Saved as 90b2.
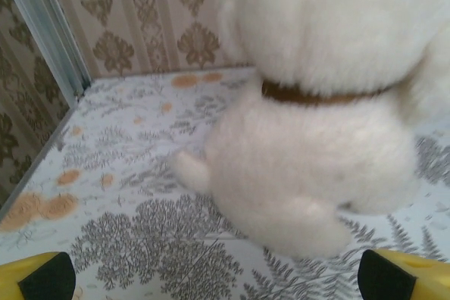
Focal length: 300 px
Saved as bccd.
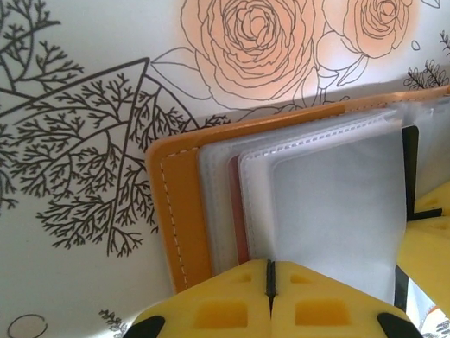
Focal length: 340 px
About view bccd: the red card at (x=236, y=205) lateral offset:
0.4 inches left.
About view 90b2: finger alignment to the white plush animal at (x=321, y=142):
2.4 inches right / 0.3 inches up.
